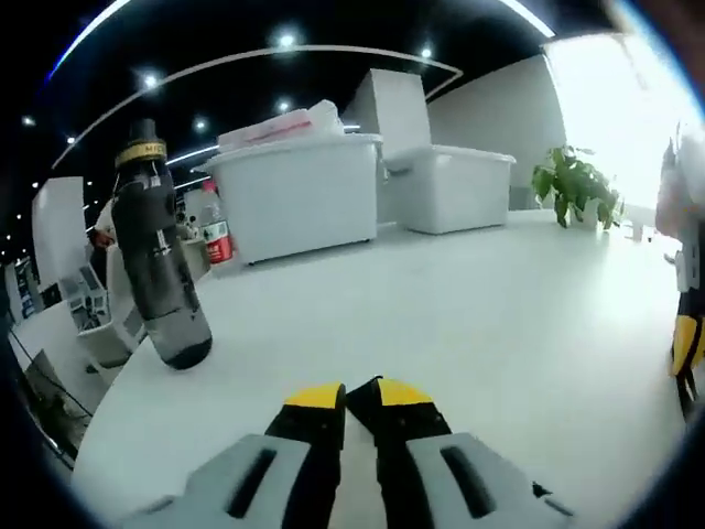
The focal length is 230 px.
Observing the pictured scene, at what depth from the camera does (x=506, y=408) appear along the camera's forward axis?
0.103 metres

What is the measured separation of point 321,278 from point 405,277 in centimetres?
13.7

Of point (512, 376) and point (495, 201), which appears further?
point (495, 201)

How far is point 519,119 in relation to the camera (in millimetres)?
1832

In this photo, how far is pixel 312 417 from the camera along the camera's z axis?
7.0 cm

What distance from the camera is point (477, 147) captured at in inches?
105.27

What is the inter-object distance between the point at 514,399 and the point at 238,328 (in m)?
0.278

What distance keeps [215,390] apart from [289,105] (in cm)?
444.9

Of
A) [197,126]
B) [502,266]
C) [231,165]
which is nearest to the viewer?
[502,266]

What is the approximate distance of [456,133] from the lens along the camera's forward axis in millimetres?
3001

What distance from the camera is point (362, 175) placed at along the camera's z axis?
523 mm

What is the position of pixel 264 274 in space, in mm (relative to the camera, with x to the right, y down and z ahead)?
(-189, 11, 436)

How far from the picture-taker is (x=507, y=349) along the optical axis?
0.153 meters

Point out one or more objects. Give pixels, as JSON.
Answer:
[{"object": "dark water bottle", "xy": [160, 265]}, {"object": "potted plant", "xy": [573, 187]}]

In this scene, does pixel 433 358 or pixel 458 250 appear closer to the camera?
pixel 433 358

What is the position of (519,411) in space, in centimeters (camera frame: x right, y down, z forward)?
(9.7, 8.7, 9.6)

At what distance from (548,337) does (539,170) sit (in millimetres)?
850

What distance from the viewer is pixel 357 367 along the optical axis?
0.169m
